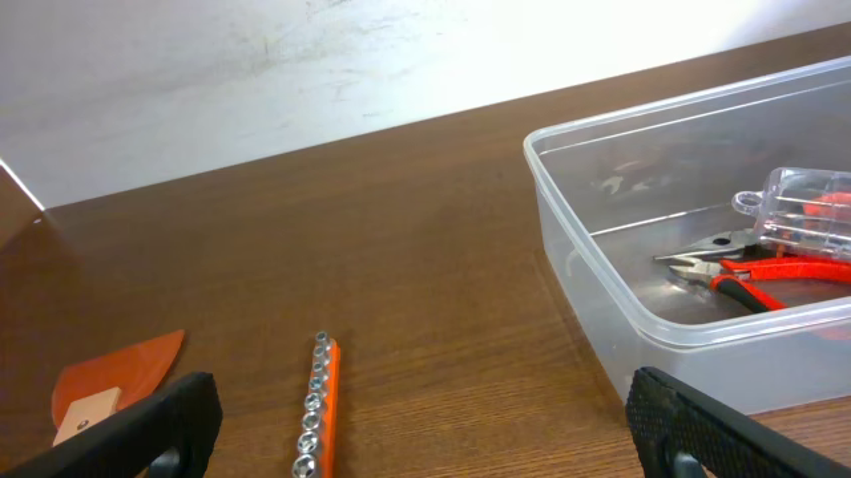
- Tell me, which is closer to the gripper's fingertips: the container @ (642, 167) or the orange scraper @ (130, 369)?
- The container.
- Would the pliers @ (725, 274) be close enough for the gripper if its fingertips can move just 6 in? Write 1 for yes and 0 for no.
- 0
